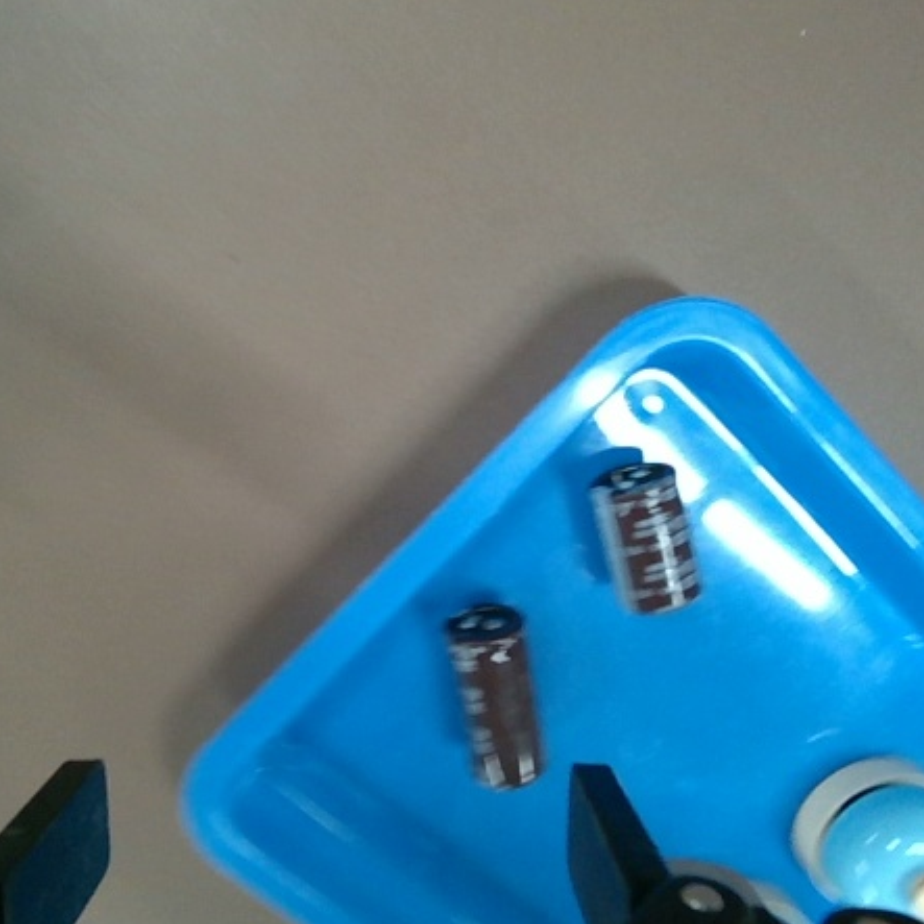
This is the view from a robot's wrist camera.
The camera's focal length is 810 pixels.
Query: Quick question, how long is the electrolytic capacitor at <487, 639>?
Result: approximately 68 millimeters
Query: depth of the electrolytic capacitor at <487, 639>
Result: approximately 275 millimeters
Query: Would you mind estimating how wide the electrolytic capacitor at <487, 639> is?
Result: approximately 25 millimeters
